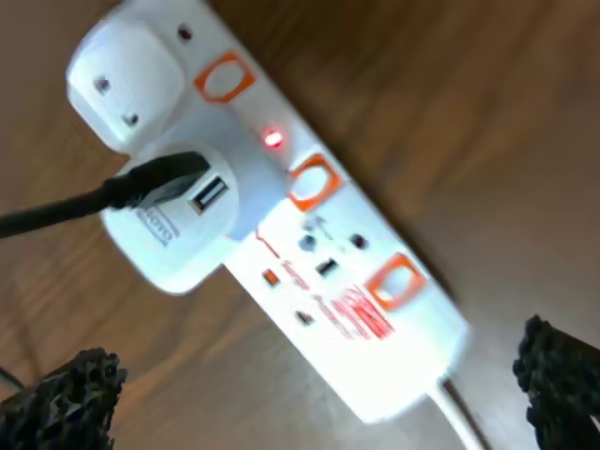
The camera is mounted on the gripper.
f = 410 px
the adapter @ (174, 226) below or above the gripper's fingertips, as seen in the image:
above
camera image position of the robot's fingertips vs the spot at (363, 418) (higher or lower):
higher
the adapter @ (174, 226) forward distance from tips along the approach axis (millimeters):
56
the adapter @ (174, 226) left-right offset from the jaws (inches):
1.8 to the left
